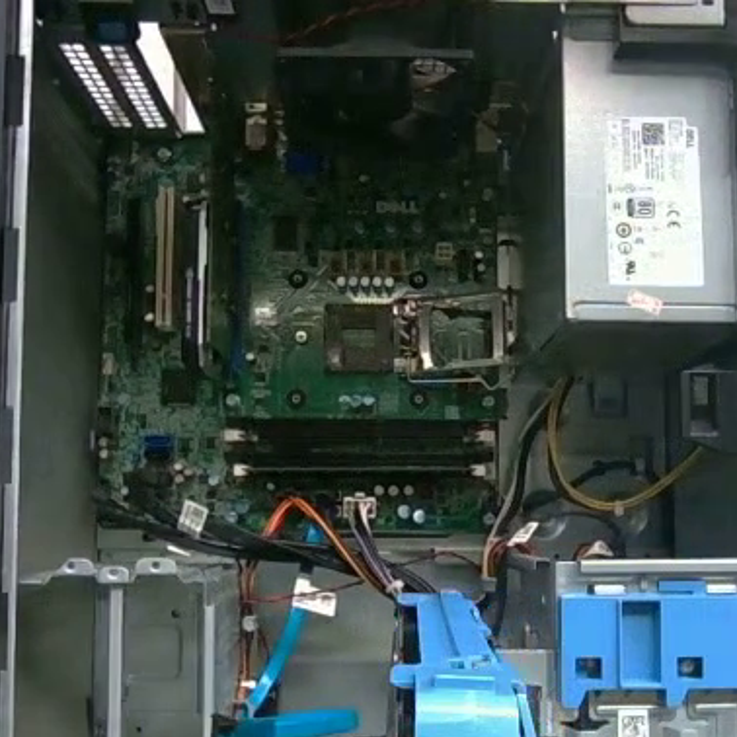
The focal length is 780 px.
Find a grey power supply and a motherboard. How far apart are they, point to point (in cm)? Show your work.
Grey power supply: at (654, 186), depth ≈ 34.3 cm
Motherboard: at (353, 332), depth ≈ 47.6 cm
Gap in the image plane ≈ 14.8 cm
Depth gap = 47.6 - 34.3 = 13.3 cm
Total distance = √(gap in the image plane² + depth gap²) = √(14.8² + 13.3²) = 19.9 cm
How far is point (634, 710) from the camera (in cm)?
32.5
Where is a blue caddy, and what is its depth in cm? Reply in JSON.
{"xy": [658, 646], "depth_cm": 32.1}
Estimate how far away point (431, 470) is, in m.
0.461
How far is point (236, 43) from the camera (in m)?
0.374
